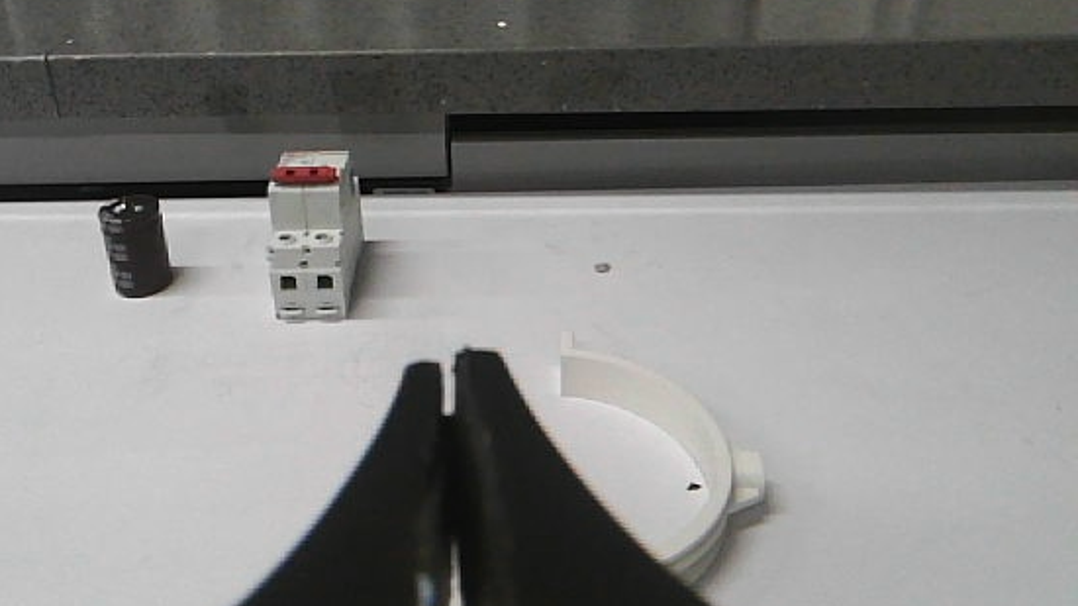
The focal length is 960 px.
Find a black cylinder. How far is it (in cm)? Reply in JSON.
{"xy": [130, 220], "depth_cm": 48.8}
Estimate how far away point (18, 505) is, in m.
0.372
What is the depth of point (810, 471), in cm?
37.3
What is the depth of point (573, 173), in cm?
60.5
